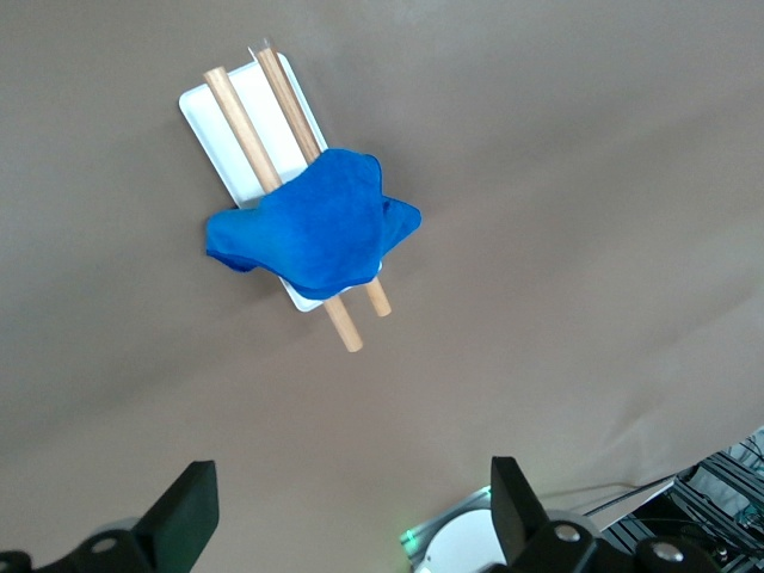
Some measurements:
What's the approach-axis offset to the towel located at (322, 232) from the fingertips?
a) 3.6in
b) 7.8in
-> b) 7.8in
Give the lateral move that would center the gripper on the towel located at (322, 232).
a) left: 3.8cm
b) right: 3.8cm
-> a) left: 3.8cm
